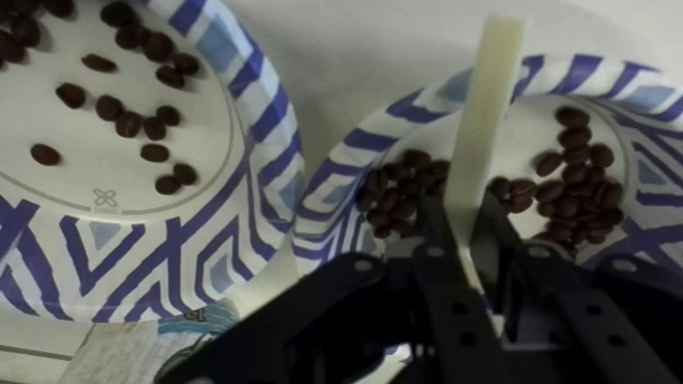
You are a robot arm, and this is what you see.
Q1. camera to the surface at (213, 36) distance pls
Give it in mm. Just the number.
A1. 121

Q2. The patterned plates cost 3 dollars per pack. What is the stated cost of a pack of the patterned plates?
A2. 3 dollars

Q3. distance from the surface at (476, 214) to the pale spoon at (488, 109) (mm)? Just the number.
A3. 37

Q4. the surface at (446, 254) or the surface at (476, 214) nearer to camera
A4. surface at (446, 254)

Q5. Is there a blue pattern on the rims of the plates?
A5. Yes, there is.

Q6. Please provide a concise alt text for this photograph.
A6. A black gripper holds a pale, narrow utensil above patterned plates containing small brown beans.

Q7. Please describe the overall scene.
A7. Two white plates with blue and purple geometric rims rest on a pale surface, each holding dark brown beans. A black gripper reaches in from the bottom of the view and grasps a pale, slender utensil over the plate on the right. The beans on the left plate are scattered, whereas those on the right plate are gathered in denser clusters.

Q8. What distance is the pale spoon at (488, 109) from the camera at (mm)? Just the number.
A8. 134

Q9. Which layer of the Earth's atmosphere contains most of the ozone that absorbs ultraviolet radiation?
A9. The stratosphere contains most of the ozone that absorbs ultraviolet radiation.

